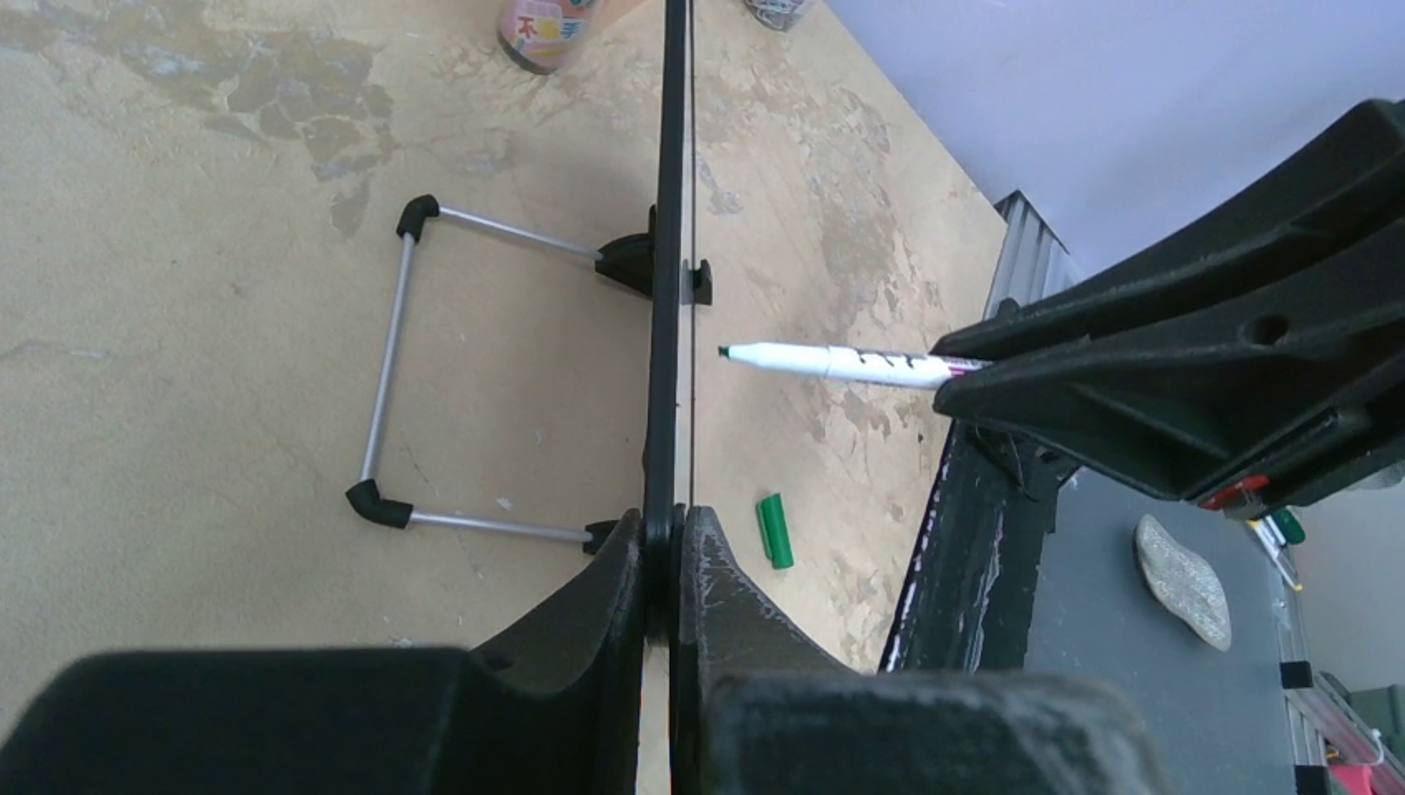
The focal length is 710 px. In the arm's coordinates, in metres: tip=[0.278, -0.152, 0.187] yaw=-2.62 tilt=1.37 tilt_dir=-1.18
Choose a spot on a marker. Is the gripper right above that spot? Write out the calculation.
Marker: at (827, 361)
Spot straight below the gripper: (437, 647)
Error right in the picture ≈ 0.052 m
Error up in the picture ≈ 0.061 m
Picture right, in the arm's axes = (cos(yaw), sin(yaw)) = (cos(-2.62), sin(-2.62)) = (-0.867, -0.498)
Picture up, in the arm's axes = (-sin(yaw), cos(yaw)) = (0.498, -0.867)
Move = error right · picture right + error up · picture up = 0.052 · (-0.867, -0.498) + 0.061 · (0.498, -0.867) = (-0.015, -0.079) m
New position = tip + move = (0.278, -0.152) + (-0.015, -0.079) = (0.263, -0.231) m
Distance to move = √((-0.015)² + (-0.079)²) = 0.080 m
Lined up (within 0.02 m)? 0.080 ≥ 0.02, so no
